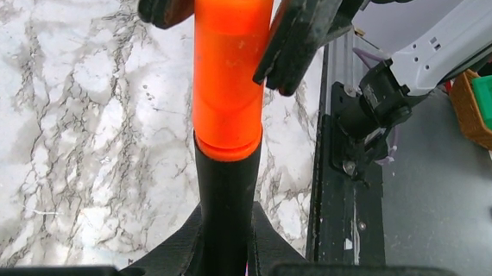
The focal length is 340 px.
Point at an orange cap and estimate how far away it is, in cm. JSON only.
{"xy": [233, 1], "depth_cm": 5.4}
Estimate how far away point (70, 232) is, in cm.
32.7
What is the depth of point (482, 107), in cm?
77.9
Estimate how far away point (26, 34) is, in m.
0.393
